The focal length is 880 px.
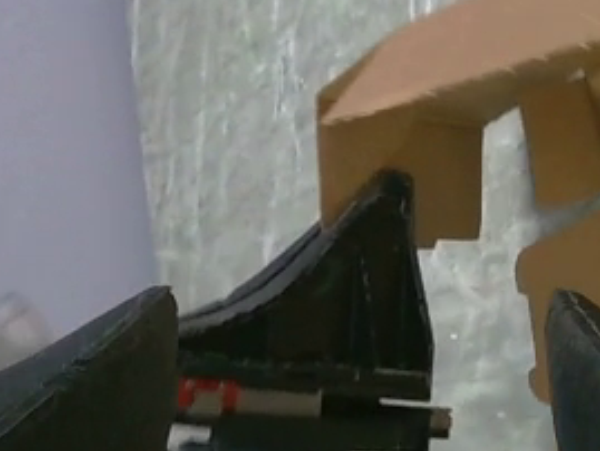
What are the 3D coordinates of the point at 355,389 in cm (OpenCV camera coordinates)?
(1.8, 5.2, 28.1)

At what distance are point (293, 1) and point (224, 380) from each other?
0.315 m

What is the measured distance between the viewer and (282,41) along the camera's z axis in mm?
531

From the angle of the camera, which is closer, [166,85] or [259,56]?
[259,56]

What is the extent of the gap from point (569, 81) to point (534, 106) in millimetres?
23

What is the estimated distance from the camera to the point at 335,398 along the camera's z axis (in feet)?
0.909

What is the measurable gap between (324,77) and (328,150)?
189mm

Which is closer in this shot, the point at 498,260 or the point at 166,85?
the point at 498,260

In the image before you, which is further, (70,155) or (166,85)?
(70,155)

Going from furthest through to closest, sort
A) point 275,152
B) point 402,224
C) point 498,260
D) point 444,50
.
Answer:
point 275,152
point 498,260
point 402,224
point 444,50

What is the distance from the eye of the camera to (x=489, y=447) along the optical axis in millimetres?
409

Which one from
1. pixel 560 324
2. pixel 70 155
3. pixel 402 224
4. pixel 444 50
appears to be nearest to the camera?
pixel 560 324

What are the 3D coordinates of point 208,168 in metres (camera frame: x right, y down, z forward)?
(-0.063, -0.040, 0.631)

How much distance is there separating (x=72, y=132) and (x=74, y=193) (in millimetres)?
49

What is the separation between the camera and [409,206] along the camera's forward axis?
1.072 feet

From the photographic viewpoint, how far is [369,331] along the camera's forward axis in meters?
0.299

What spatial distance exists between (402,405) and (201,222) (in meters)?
0.376

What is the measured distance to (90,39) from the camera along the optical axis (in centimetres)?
75.1

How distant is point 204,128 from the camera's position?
63.1 centimetres

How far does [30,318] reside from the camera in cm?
24.5

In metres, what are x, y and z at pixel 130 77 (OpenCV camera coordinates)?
(-0.143, -0.127, 0.764)

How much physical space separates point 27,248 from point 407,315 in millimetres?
466

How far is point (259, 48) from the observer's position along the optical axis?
0.553 m
